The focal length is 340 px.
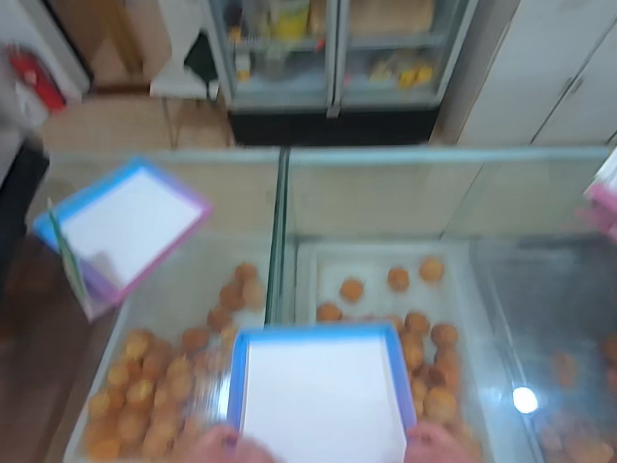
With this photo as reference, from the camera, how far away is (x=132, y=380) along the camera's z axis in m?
0.718

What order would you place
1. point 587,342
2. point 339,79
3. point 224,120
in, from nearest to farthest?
point 587,342
point 339,79
point 224,120

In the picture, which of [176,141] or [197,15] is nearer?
[197,15]

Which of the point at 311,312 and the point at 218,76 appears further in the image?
the point at 218,76

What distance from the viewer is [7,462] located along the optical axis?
0.634 meters

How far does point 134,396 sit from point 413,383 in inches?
22.53

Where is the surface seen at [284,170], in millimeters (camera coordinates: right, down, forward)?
(-50, -125, 696)

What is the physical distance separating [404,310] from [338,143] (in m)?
1.482

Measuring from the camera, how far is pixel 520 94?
1821 millimetres

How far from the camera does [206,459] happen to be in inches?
14.65

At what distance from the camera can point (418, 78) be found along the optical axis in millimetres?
1754

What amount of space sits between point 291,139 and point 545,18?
4.461 feet

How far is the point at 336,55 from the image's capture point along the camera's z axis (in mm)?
1575

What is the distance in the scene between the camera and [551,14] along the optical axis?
1528 mm

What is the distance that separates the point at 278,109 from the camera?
201.7cm

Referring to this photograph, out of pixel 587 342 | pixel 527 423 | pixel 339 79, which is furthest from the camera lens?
pixel 339 79

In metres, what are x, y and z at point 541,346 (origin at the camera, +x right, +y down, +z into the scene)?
(0.565, 0.279, 0.825)

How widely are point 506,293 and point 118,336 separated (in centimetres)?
97.7

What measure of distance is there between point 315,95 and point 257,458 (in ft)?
6.409

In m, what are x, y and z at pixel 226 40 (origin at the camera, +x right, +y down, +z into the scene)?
(-0.415, -0.962, 1.694)

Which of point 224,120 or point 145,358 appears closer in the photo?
point 145,358

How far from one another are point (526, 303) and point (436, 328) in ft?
0.868

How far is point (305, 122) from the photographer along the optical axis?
2039 mm
